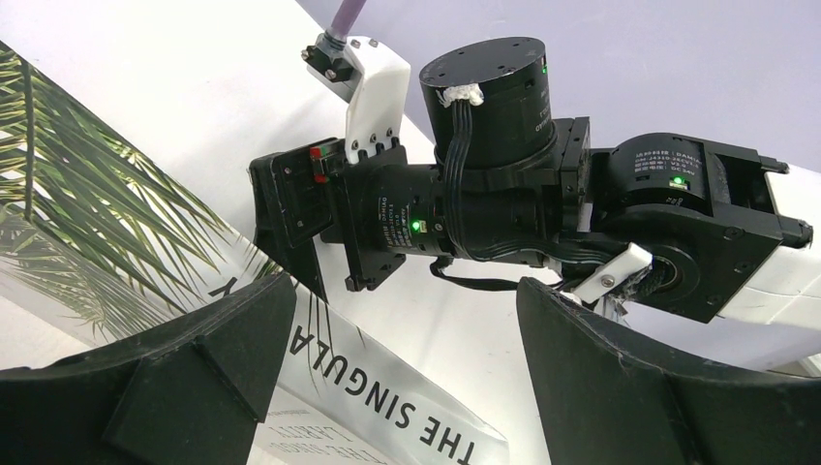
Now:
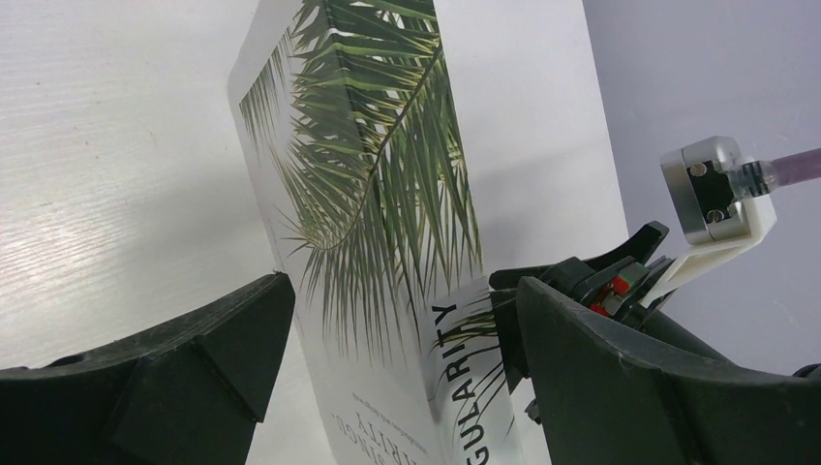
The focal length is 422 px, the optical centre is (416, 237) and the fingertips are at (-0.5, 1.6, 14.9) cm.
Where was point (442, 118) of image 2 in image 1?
[85, 127]
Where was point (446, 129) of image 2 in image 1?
[98, 134]
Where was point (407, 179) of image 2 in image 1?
[87, 202]
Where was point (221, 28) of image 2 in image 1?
out of view
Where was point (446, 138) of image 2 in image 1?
[104, 142]
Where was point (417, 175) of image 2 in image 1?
[97, 193]
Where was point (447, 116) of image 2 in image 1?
[89, 123]
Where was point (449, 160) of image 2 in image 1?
[125, 160]
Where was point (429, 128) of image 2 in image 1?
[76, 144]
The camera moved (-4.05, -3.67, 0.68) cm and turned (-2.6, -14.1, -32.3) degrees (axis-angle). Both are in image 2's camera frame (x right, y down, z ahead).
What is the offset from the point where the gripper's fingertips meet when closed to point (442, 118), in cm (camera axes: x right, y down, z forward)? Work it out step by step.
In image 1: (85, 127)
Lens distortion: small
Corrected for the turn = (85, 127) rotated by (2.6, 14.1, 32.3) degrees = (317, 4)
Disparity in x = 317 - 442 = -125 px
Pixels from centre = 317 - 416 = -99 px
Depth = (focal length * move right - pixels from centre * move ahead) / disparity = (422 * (-4.05) - (-99) * 0.68) / (-125) = (-1709.1 - (-67.32)) / (-125) = -1641.78 / (-125) = 13.1 cm
Right of the camera = (x - centre x) * depth / focal length = (442 - 416) * 13.1 / 422 = 0.8 cm
Down from the camera = (y - centre y) * depth / focal length = (118 - 237) * 13.1 / 422 = -3.7 cm
Offset = (right, down, depth) - fingertips = (0.8, -3.7, 13.1) - (-0.5, 1.6, 14.9) = (1.3, -5.3, -1.8) cm
Is that point where the fingertips would close? no
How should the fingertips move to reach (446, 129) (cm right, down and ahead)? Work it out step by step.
In image 1: (98, 134)
Lens distortion: small
Corrected for the turn = (98, 134) rotated by (2.6, 14.1, 32.3) degrees = (323, 14)
Disparity in x = 323 - 446 = -123 px
Pixels from centre = 323 - 416 = -93 px
Depth = (focal length * move right - pixels from centre * move ahead) / disparity = (422 * (-4.05) - (-93) * 0.68) / (-123) = (-1709.1 - (-63.24)) / (-123) = -1645.86 / (-123) = 13.4 cm
Right of the camera = (x - centre x) * depth / focal length = (446 - 416) * 13.4 / 422 = 1.0 cm
Down from the camera = (y - centre y) * depth / focal length = (129 - 237) * 13.4 / 422 = -3.4 cm
Offset = (right, down, depth) - fingertips = (1.0, -3.4, 13.4) - (-0.5, 1.6, 14.9) = (1.5, -5.0, -1.5) cm
Is that point where the fingertips would close? no
